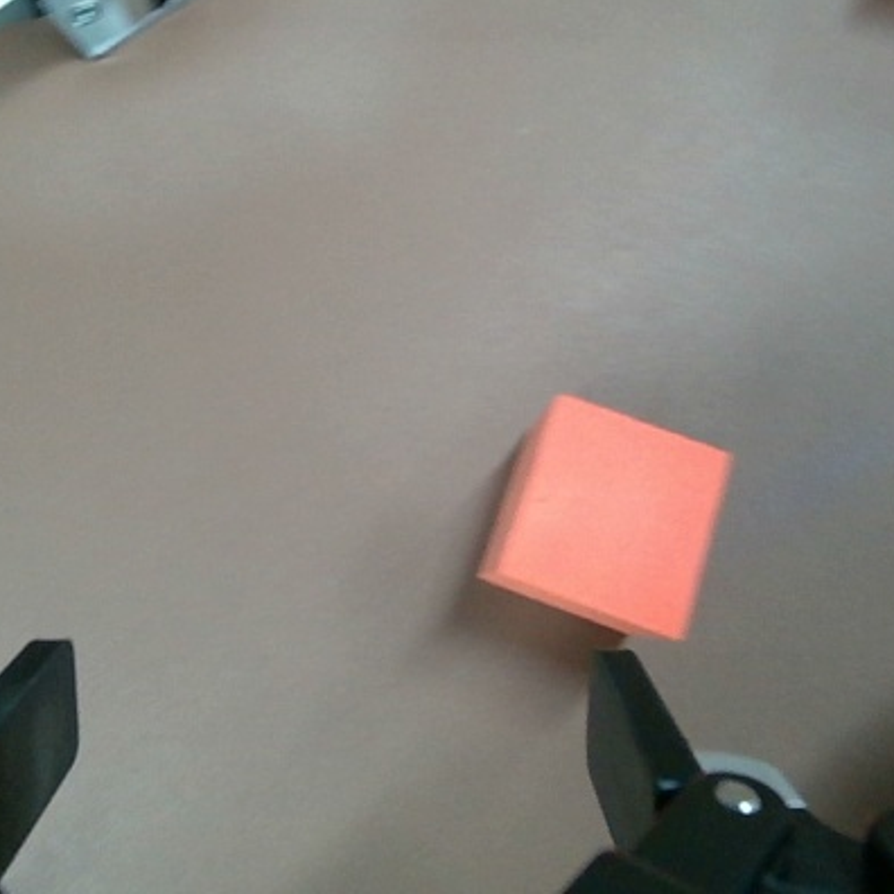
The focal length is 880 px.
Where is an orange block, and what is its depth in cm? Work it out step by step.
Position in the image: (615, 497)
Edges: (578, 614), (644, 422)
Size in the image = sqrt((644 - 578)^2 + (614 - 422)^2) = 203 px
Real size ≈ 6.5 cm
Depth = focal length * real size / size in the image = 880 * 6.5 / 203 = 28.2 cm
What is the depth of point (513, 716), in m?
0.316
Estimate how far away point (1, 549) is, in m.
0.332
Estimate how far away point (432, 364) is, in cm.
35.3
